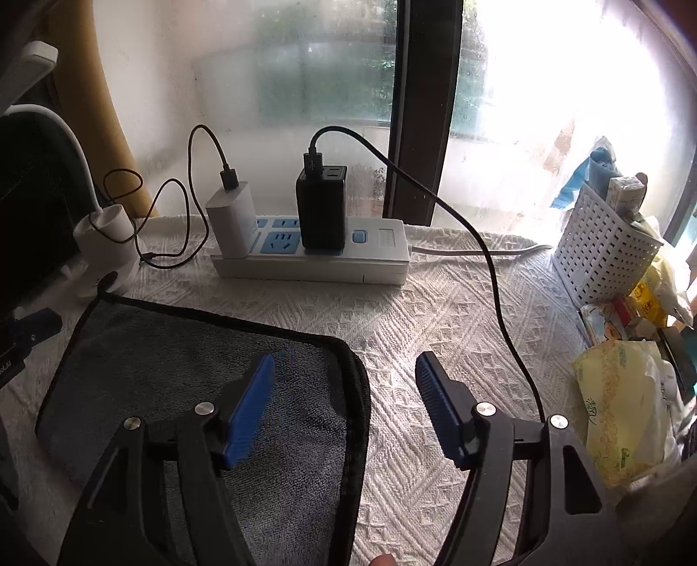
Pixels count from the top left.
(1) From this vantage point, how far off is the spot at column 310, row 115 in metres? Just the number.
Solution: 0.334
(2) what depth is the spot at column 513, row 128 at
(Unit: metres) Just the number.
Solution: 0.285
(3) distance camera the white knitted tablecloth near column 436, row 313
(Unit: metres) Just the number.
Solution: 0.219
